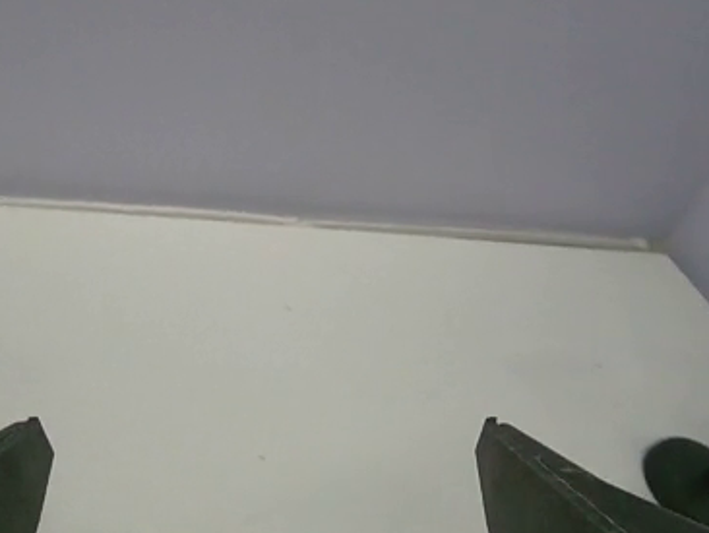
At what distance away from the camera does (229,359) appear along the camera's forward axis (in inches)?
23.67

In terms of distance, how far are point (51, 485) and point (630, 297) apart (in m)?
0.703

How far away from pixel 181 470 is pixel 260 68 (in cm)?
35.2

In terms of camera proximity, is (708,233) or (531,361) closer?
(531,361)

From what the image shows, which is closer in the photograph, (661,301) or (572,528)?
(572,528)

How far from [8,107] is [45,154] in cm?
5.3

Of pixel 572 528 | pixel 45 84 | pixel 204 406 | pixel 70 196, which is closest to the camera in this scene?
pixel 572 528

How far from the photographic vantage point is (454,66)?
747 mm

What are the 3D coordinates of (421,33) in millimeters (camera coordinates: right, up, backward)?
(58, 205, -707)

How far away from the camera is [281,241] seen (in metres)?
0.748

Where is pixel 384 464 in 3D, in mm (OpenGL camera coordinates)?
(23, -153, -578)

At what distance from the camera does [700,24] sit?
827mm

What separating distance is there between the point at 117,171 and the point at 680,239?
76.3cm

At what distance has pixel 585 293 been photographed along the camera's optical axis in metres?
0.890

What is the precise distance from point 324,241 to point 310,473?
0.290 meters

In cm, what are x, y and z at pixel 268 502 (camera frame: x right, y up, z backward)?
(-6.0, -16.4, -51.1)

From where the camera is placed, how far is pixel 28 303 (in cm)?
56.6

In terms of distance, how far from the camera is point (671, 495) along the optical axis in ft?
2.170

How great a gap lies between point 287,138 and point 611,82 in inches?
14.01

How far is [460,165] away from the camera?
2.764 feet

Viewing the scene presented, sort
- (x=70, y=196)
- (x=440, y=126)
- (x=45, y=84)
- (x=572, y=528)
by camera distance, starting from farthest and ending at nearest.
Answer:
(x=440, y=126), (x=70, y=196), (x=45, y=84), (x=572, y=528)

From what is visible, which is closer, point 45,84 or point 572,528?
point 572,528

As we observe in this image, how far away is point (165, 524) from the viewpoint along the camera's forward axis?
18.46 inches
